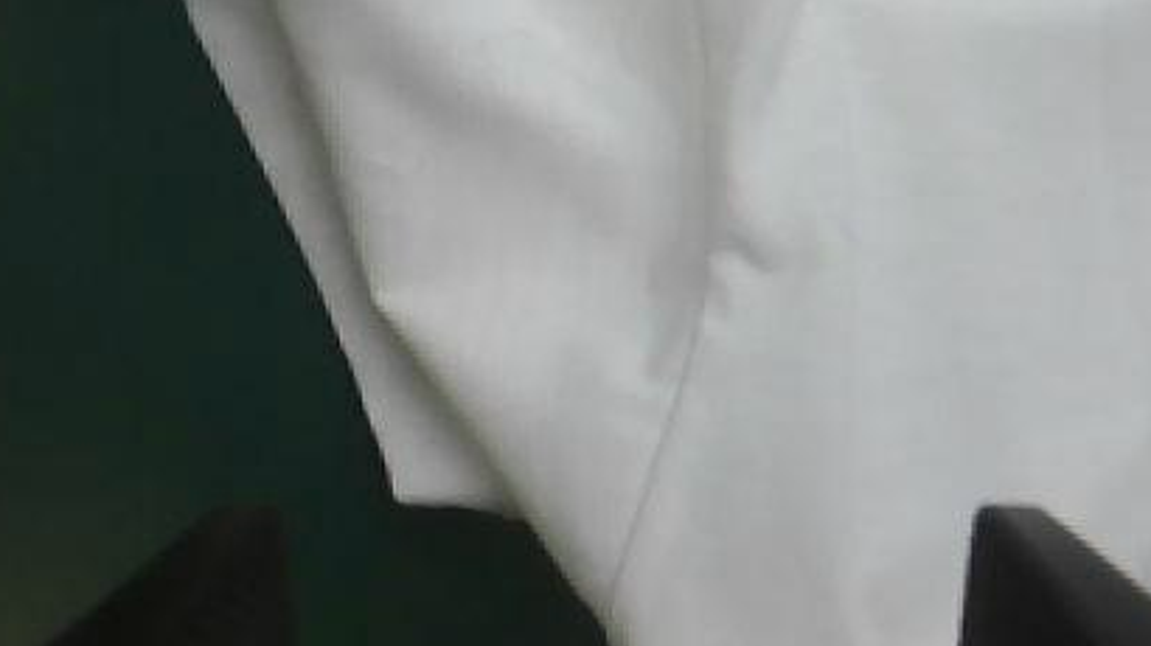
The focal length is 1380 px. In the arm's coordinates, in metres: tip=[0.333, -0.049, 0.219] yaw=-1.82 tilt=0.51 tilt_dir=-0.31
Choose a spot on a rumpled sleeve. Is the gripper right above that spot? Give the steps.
Rumpled sleeve: pixel (416, 141)
Spot straight below the gripper: (619, 533)
Error right in the picture ~ -0.032 m
Error up in the picture ~ 0.065 m
Picture right, in the arm's axes = (cos(yaw), sin(yaw)) = (cos(-1.82), sin(-1.82)) = (-0.247, -0.969)
Picture up, in the arm's axes = (-sin(yaw), cos(yaw)) = (0.969, -0.247)
Move = error right * picture right + error up * picture up = -0.032 * (-0.247, -0.969) + 0.065 * (0.969, -0.247) = (0.071, 0.015) m
Goal = tip + move = (0.333, -0.049) + (0.071, 0.015) = (0.404, -0.034) m
Length of the move = sqrt(0.071**2 + 0.015**2) = 0.073 m
Lined up (within 0.02 m)? 0.073 >= 0.02, so no
